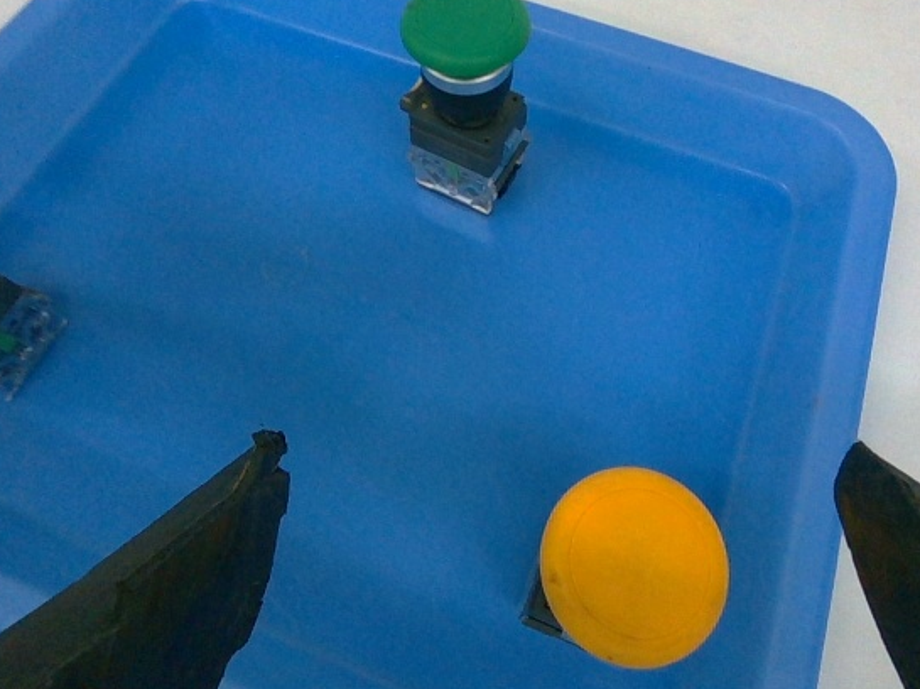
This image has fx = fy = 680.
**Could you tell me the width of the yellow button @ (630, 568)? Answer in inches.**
roughly 1.6 in

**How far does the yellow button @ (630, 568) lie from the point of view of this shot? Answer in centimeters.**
Somewhere near 14.0 cm.

